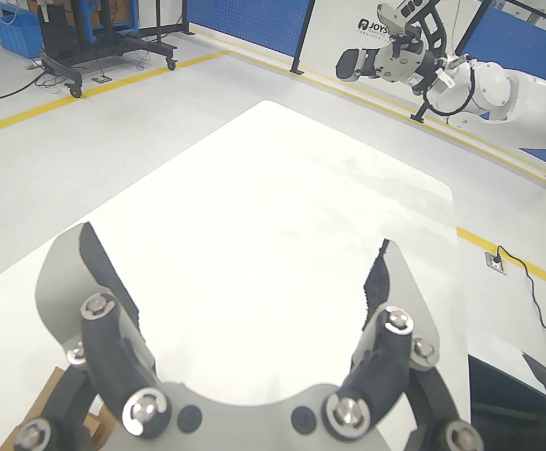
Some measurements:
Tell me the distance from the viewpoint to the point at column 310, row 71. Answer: 3.10m
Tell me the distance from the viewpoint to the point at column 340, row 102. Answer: 2.81m
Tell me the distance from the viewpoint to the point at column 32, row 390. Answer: 0.22m
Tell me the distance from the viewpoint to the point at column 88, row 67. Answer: 2.05m
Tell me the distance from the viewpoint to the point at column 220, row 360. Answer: 0.30m
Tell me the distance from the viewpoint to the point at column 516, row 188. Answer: 2.41m
